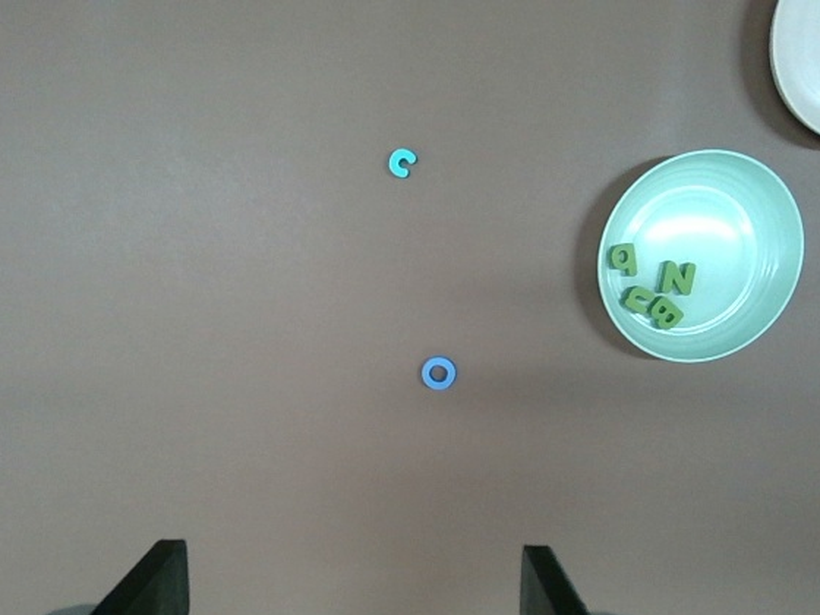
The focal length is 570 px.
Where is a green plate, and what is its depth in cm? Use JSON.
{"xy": [713, 211], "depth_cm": 54.1}
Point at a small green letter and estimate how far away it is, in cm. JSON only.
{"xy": [623, 255], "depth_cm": 54.2}
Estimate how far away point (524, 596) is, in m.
0.144
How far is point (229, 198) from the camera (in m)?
0.530
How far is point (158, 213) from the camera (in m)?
0.530
